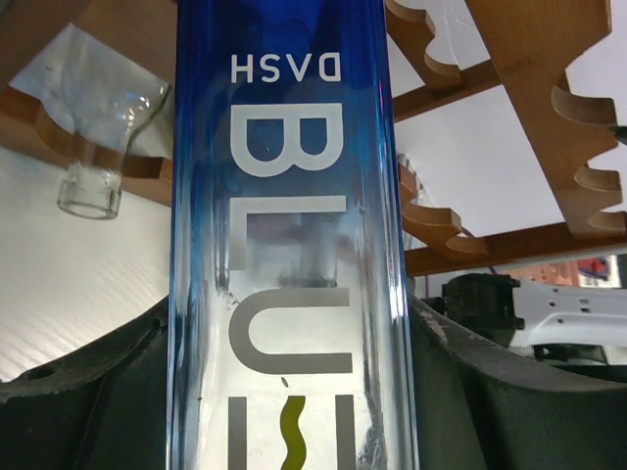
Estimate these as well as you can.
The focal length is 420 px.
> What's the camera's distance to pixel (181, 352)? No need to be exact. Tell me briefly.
The camera is 10 centimetres from pixel (181, 352).
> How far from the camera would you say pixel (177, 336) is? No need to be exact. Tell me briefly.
Its depth is about 10 centimetres.
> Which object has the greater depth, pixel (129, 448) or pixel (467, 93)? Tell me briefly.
Pixel (467, 93).
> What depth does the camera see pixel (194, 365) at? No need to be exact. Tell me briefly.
The camera is 10 centimetres from pixel (194, 365).
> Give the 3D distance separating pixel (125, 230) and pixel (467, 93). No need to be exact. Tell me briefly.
Best guess: 41 centimetres.
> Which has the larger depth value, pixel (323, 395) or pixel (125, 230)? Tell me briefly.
Probably pixel (125, 230).
